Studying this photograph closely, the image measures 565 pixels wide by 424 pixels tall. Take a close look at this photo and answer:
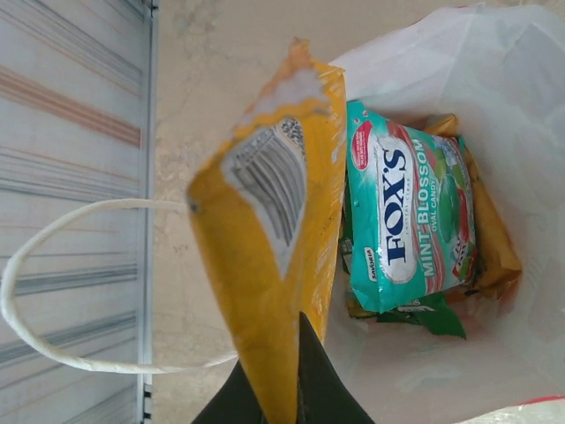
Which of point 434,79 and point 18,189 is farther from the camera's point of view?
point 18,189

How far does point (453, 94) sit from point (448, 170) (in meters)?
0.06

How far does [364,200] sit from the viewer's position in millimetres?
224

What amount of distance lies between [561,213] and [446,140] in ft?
0.33

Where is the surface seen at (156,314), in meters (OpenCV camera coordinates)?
(-0.175, 0.149, 0.490)

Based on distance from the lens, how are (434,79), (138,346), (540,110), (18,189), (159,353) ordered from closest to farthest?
(540,110), (434,79), (18,189), (159,353), (138,346)

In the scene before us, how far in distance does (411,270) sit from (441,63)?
0.437 feet

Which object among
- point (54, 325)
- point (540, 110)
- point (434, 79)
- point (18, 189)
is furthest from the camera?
point (54, 325)

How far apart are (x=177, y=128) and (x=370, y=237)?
37.8cm

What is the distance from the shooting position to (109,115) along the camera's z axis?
20.55 inches

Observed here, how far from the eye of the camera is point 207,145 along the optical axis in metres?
0.49

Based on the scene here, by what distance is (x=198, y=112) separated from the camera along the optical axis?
0.50m

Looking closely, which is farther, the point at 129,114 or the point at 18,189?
the point at 129,114

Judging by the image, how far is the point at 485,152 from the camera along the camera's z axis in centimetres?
28.1

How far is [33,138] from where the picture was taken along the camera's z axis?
1.324ft

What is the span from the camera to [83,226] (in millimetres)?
467

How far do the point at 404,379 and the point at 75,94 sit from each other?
19.91 inches

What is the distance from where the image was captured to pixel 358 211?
22.8 centimetres

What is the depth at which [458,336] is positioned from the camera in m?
0.28

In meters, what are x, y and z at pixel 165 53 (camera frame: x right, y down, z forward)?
(-0.174, -0.240, 0.526)

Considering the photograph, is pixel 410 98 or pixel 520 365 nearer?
pixel 520 365

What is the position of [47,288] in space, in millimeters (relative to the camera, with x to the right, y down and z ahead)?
(-282, 95, 414)

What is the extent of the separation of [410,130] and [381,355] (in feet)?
0.61
